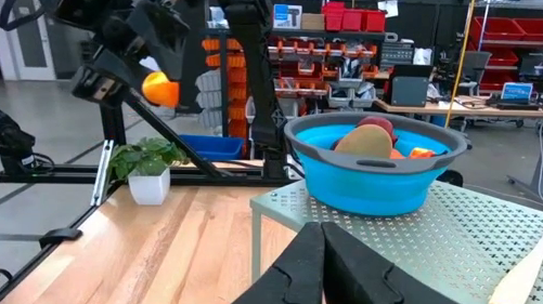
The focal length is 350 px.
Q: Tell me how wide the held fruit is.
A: The width across the held fruit works out to 3.5 cm.
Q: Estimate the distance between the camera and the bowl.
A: The z-distance from the camera to the bowl is 31.8 cm.
